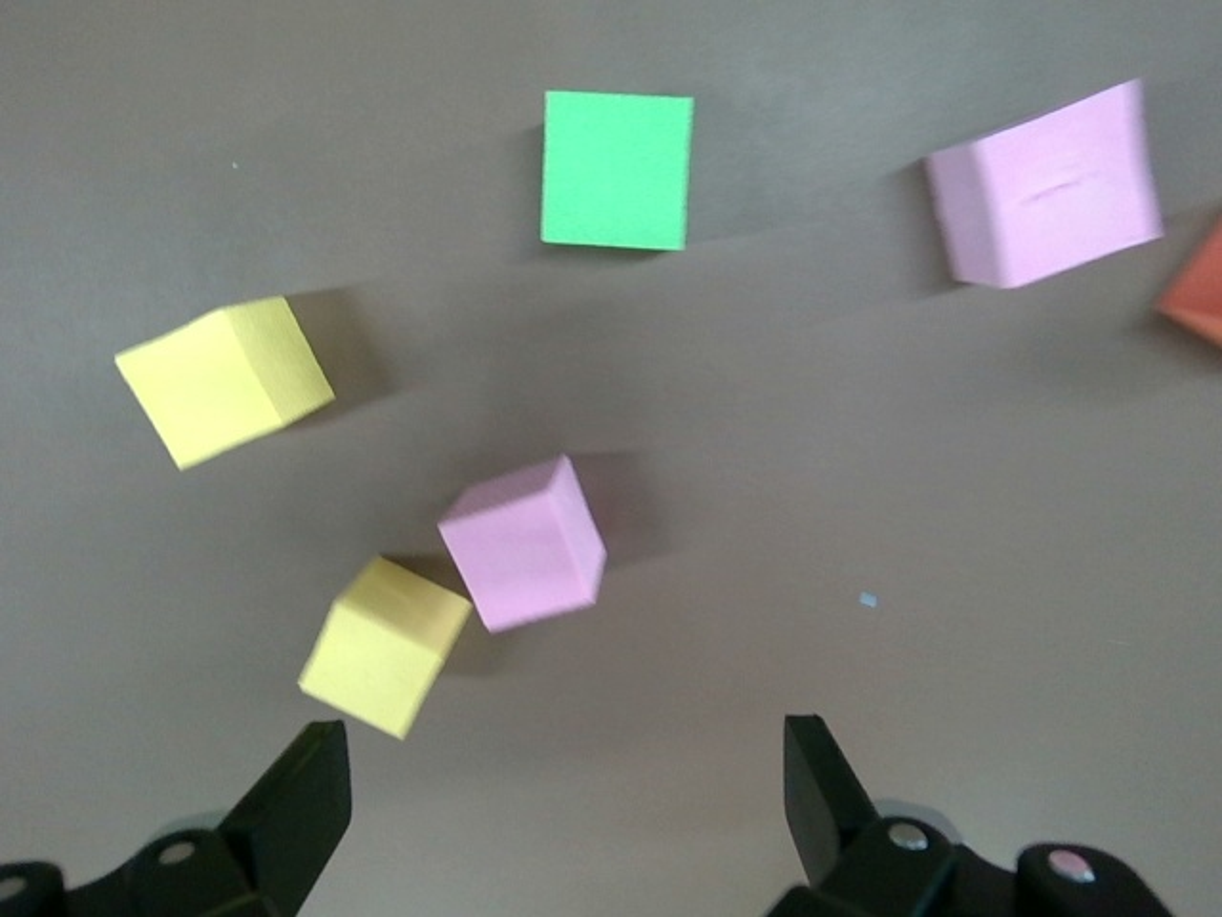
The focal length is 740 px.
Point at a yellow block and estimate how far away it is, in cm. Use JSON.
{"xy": [231, 377], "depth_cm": 34.5}
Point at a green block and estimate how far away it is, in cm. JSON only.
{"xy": [617, 151], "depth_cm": 30.5}
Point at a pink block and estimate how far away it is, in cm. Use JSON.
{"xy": [1037, 199], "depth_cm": 30.3}
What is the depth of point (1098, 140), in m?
0.295
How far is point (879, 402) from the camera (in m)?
0.388
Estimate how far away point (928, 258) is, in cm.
36.5
